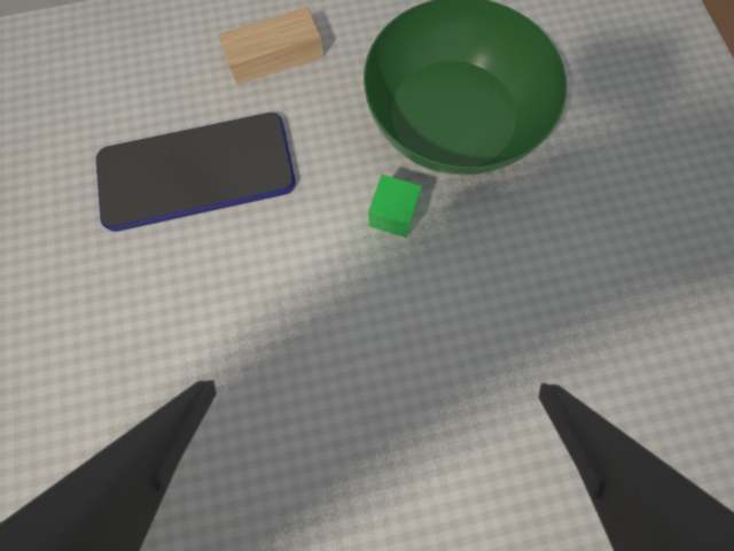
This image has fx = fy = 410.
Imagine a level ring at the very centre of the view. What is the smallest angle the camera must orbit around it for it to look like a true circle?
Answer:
Around 14 deg
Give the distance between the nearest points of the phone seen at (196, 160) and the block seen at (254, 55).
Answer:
Around 0.036 m
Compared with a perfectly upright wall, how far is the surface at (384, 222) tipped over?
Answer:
Around 1 deg
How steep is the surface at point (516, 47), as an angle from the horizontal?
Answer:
Around 62 deg
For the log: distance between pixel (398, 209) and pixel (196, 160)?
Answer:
Around 0.161 m
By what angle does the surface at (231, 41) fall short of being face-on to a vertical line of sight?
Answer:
Around 0 deg
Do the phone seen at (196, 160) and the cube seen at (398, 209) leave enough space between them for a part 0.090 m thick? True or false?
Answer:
False
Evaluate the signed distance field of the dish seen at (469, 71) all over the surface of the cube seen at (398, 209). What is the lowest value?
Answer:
Around 0.013 m
